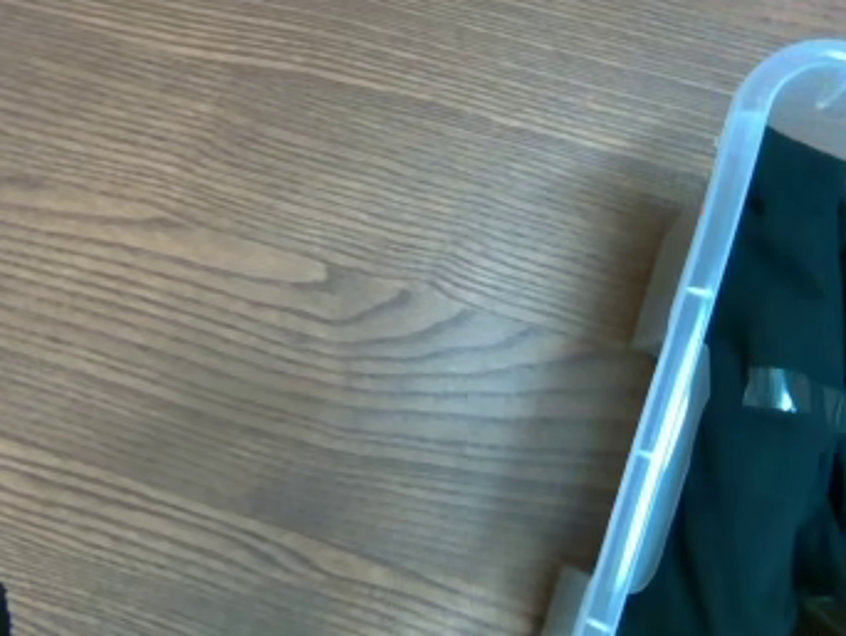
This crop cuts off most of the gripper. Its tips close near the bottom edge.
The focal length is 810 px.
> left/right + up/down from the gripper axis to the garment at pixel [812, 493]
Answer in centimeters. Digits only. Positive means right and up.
13.5, -8.2
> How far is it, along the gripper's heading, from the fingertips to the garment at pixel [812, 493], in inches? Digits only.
5.4
